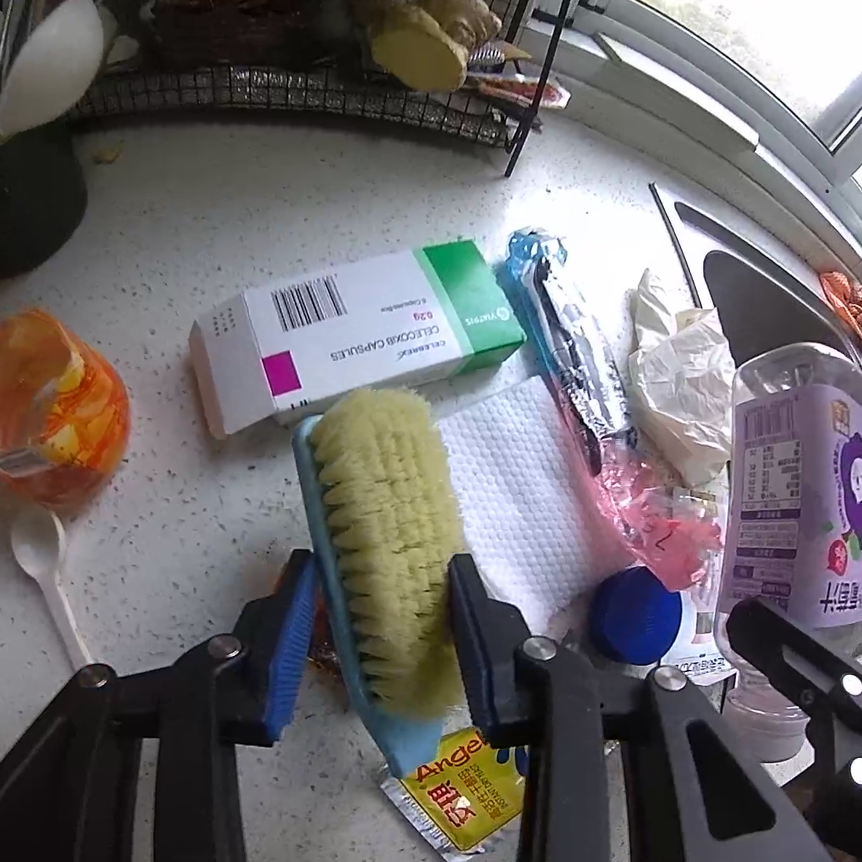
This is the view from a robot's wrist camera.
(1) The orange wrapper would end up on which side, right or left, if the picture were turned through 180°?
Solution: Right.
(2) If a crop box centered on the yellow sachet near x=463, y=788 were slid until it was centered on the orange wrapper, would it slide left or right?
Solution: Left.
